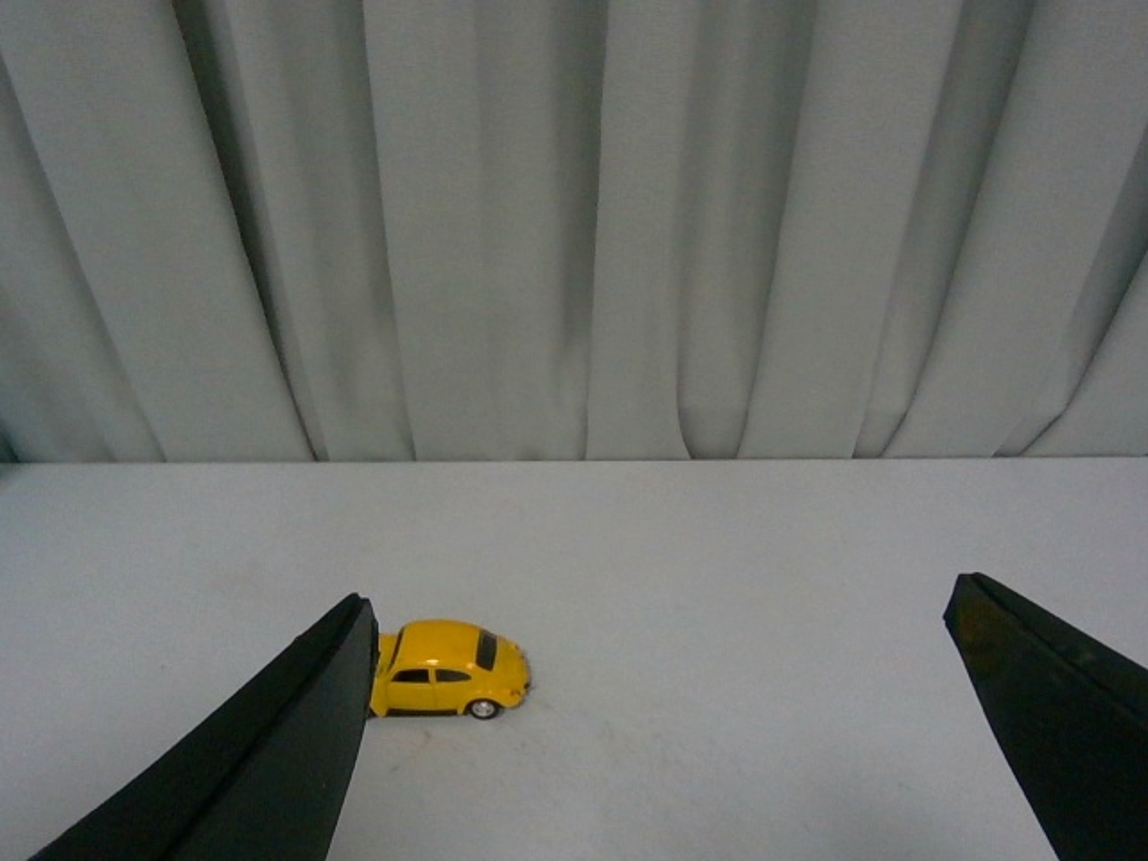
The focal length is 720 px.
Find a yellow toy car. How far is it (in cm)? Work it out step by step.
Location: (454, 669)
Opposite edges: (449, 714), (450, 621)
Span in pixels = √((450 - 449)² + (714 - 621)²) = 93 px
Physical span ≈ 5.0 cm
Distance from the camera = focal length × physical span / span in pixels = 720 × 5.0 / 93 = 38.7 cm
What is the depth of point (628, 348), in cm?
55.0
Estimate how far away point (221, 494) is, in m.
0.598
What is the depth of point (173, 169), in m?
0.477
